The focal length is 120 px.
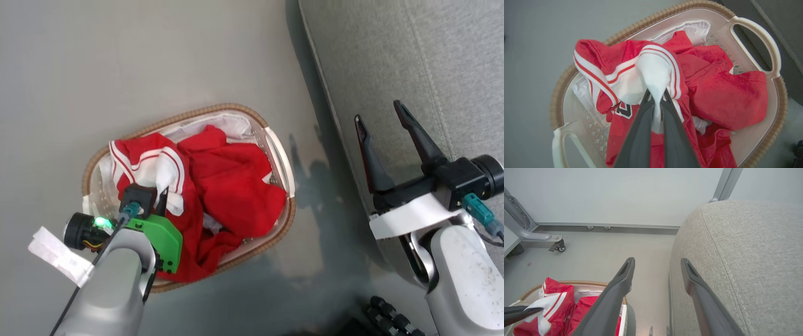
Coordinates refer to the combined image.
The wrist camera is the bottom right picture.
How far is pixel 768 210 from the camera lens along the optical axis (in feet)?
0.680

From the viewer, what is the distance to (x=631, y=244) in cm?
64.0

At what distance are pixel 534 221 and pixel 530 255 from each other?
0.207 meters

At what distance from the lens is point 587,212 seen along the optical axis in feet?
1.909

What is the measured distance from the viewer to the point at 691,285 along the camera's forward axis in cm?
8.1

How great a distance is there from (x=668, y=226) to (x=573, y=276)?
1.719ft

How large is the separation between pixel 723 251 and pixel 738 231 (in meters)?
0.046

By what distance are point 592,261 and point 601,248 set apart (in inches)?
3.51

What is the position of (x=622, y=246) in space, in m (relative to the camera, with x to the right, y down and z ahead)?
(-0.166, -0.029, 0.627)

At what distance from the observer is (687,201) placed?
52.7 cm

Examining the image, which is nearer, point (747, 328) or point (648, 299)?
point (747, 328)

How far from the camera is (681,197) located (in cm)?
51.3

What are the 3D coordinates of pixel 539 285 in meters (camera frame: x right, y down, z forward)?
(-0.326, 0.097, 0.314)

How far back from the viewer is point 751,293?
0.124 meters

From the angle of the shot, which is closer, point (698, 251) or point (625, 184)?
point (698, 251)

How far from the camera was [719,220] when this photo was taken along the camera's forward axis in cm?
21.2

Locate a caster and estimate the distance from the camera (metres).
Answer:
(557, 247), 0.560 metres

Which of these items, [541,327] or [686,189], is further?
[686,189]
